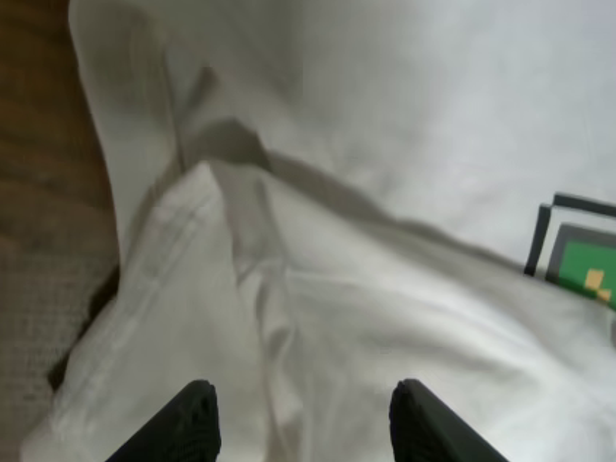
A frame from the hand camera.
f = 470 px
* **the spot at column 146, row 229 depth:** 0.149 meters
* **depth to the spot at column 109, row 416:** 0.139 meters
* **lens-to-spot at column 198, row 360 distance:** 0.159 meters
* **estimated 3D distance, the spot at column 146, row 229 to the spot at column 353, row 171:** 0.074 meters
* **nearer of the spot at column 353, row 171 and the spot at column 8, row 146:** The spot at column 8, row 146
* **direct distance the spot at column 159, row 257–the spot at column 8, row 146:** 0.055 meters
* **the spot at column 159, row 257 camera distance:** 0.149 meters
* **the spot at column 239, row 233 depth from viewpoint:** 0.156 meters
